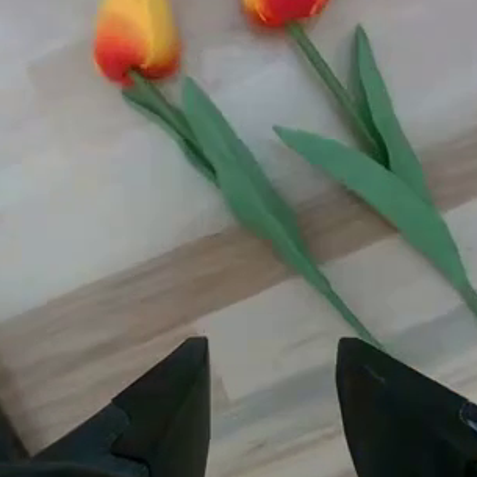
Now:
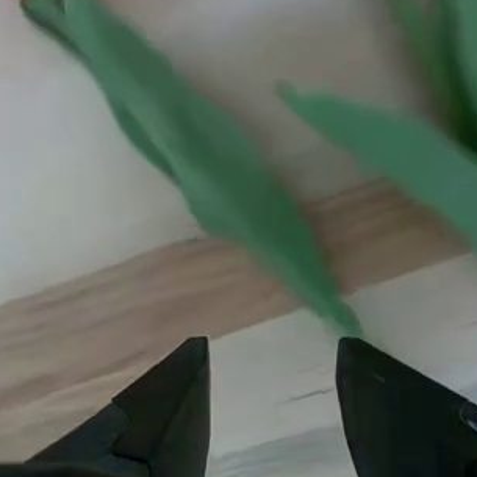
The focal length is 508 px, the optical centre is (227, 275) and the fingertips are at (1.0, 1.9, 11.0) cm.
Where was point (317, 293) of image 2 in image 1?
[303, 262]
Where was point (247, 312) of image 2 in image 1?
[255, 283]
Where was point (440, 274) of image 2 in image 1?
[380, 249]
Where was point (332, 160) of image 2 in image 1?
[304, 179]
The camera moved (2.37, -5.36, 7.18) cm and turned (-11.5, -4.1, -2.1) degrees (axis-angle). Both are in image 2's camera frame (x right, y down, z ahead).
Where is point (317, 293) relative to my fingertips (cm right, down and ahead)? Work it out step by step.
Match in image 1: (303, 262)
Lens distortion: small
Without the rotation = (303, 262) rotated by (11.5, 4.1, 2.1) degrees = (346, 161)
Shift in y = 161 − 293 = -132 px
Pixels from centre = 161 − 275 = -114 px
Depth = (focal length × move down − pixels from centre × move ahead) ÷ shift = (508 × (-5.36) − (-114) × 7.18) ÷ (-132) = (-2722.88 − (-818.52)) ÷ (-132) = -1904.36 ÷ (-132) = 14.4 cm
Right of the camera = (x − centre x) × depth ÷ focal length = (317 − 227) × 14.4 ÷ 508 = 2.6 cm
Down from the camera = (y − centre y) × depth ÷ focal length = (293 − 275) × 14.4 ÷ 508 = 0.5 cm
From the fingertips = (right, down, depth) − fingertips = (2.6, 0.5, 14.4) − (1.0, 1.9, 11.0) = (1.6, -1.4, 3.4) cm
Between the fingers? no
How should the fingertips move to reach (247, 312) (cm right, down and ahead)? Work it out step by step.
Match in image 1: (255, 283)
Lens distortion: small
Without the rotation = (255, 283) rotated by (11.5, 4.1, 2.1) degrees = (294, 181)
Shift in y = 181 − 312 = -131 px
Pixels from centre = 181 − 275 = -94 px
Depth = (focal length × move down − pixels from centre × move ahead) ÷ shift = (508 × (-5.36) − (-94) × 7.18) ÷ (-131) = (-2722.88 − (-674.92)) ÷ (-131) = -2047.96 ÷ (-131) = 15.6 cm
Right of the camera = (x − centre x) × depth ÷ focal length = (247 − 227) × 15.6 ÷ 508 = 0.6 cm
Down from the camera = (y − centre y) × depth ÷ focal length = (312 − 275) × 15.6 ÷ 508 = 1.1 cm
From the fingertips = (right, down, depth) − fingertips = (0.6, 1.1, 15.6) − (1.0, 1.9, 11.0) = (-0.4, -0.8, 4.6) cm
Between the fingers? no
